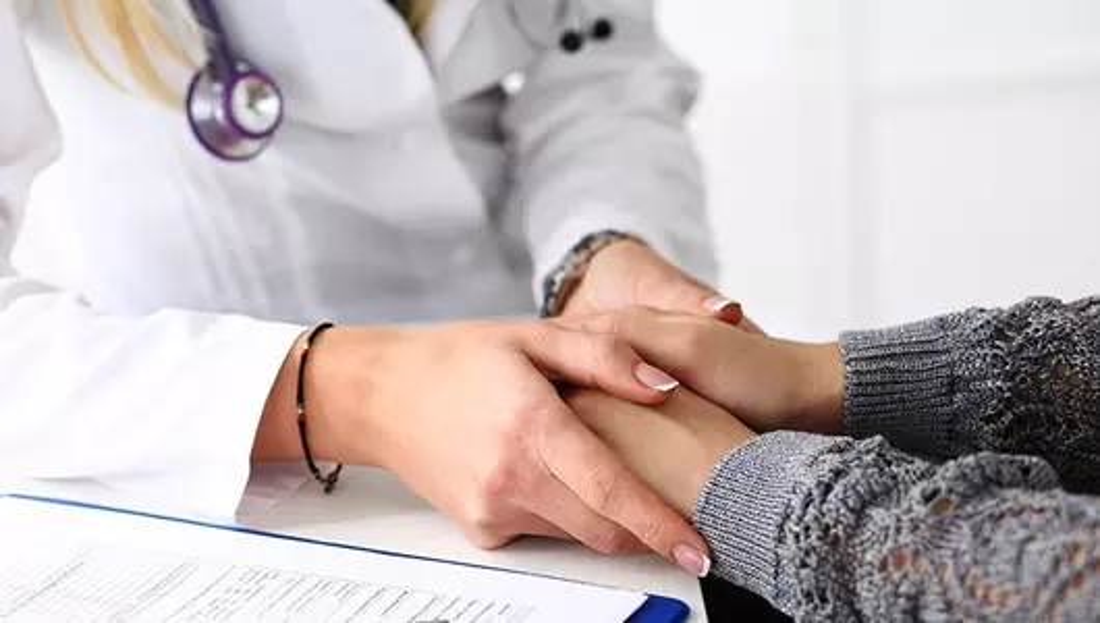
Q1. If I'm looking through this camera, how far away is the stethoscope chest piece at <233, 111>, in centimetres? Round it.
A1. 89 cm

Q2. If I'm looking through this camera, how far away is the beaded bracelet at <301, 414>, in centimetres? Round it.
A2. 77 cm

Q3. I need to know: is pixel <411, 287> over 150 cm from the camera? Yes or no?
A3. No

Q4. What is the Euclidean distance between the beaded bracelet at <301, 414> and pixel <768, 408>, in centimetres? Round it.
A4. 18 cm

